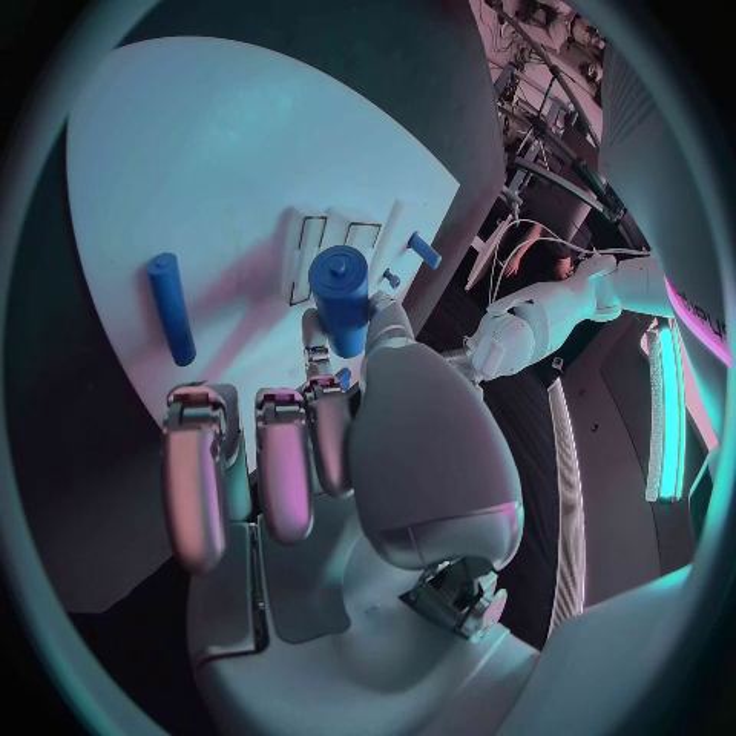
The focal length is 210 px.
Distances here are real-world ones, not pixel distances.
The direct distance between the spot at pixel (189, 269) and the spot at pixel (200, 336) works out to 39 mm.
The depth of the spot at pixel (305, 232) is 112 mm.
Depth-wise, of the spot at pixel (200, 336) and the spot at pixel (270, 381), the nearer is the spot at pixel (200, 336).
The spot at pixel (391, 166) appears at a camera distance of 139 mm.
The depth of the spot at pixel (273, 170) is 82 mm.
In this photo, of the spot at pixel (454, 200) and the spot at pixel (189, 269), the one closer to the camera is the spot at pixel (189, 269).
